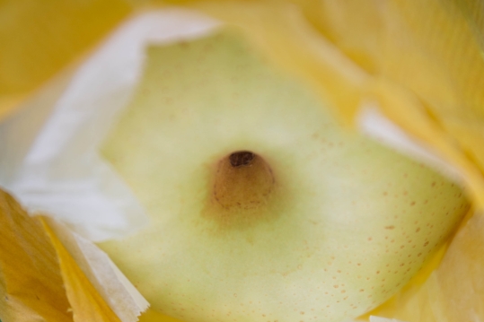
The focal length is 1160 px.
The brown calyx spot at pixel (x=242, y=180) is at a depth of 11.6 inches.
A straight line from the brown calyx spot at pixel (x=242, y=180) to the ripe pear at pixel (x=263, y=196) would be 0.3 inches long.
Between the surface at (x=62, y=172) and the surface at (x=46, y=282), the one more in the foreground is the surface at (x=62, y=172).
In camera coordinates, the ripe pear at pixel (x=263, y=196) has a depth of 11.5 inches.
